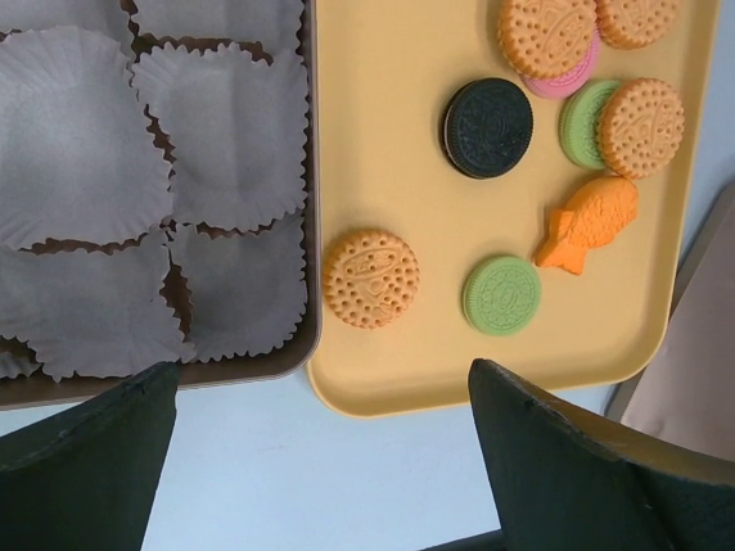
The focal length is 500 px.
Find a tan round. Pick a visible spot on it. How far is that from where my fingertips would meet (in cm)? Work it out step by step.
Where the fingertips would meet: pixel (322, 371), depth ~ 14.9 cm
Tan round: pixel (370, 270), depth ~ 24.1 cm
Forward = object depth - fingertip depth = 24.1 - 14.9 = 9.2 cm
Right of the fingertips ~ 2.2 cm
Down from the fingertips ~ -3.8 cm
Distance = sqrt(forward**2 + right**2 + down**2) = sqrt(9.2**2 + 2.2**2 + (-3.8)**2) = 10.2 cm
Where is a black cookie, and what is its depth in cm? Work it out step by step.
Location: (487, 118)
Edge pixels: (487, 78), (487, 177)
Span in pixels = 177 - 78 = 99 px
Actual span ~ 4.5 cm
Depth = focal length * actual span / span in pixels = 500 * 4.5 / 99 = 22.7 cm
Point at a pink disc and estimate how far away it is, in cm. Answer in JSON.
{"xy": [568, 84], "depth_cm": 24.8}
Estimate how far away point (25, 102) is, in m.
0.189
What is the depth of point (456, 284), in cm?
26.7
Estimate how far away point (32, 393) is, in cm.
18.4
